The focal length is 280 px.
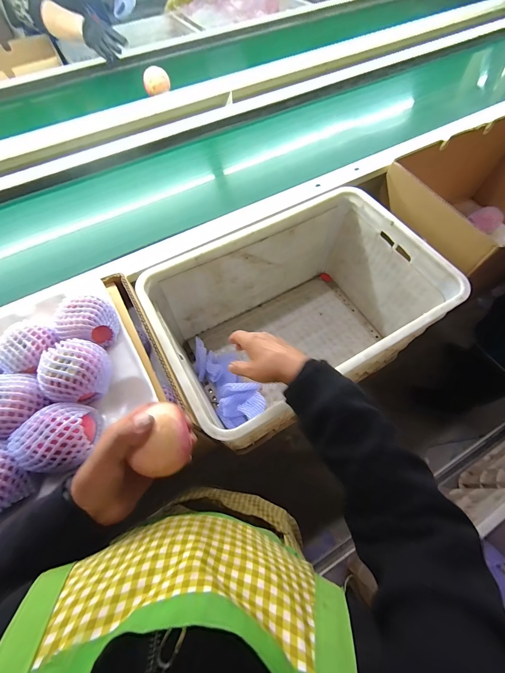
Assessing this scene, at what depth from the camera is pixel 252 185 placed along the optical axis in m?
1.437

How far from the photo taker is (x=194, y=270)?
0.567m

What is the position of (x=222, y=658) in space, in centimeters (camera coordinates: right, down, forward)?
(-1.7, 18.0, 15.5)

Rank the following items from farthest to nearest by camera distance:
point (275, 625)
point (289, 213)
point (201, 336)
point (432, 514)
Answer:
point (201, 336) > point (289, 213) > point (432, 514) > point (275, 625)

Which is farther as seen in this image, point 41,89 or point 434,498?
point 41,89

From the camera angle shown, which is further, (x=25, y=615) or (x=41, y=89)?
(x=41, y=89)

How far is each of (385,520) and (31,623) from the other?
269 mm

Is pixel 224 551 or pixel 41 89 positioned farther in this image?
pixel 41 89

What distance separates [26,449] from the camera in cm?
28.7

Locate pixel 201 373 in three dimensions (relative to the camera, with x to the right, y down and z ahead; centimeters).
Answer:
(-12.4, 9.0, 67.2)

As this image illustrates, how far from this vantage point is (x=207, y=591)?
165 millimetres

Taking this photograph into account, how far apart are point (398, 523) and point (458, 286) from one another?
1.425ft

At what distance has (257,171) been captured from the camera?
1.401 m

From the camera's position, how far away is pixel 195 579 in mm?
173

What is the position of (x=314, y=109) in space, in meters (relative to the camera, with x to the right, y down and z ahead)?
(0.303, -1.103, 1.351)

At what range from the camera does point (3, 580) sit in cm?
21.1

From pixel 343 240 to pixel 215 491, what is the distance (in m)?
0.635

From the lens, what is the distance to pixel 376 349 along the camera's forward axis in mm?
441

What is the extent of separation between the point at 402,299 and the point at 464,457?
0.560 meters

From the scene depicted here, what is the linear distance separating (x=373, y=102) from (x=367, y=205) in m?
1.235

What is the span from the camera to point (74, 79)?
39.53 inches

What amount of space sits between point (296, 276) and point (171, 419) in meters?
0.625

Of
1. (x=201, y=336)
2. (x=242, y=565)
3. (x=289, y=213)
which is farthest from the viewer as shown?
(x=201, y=336)
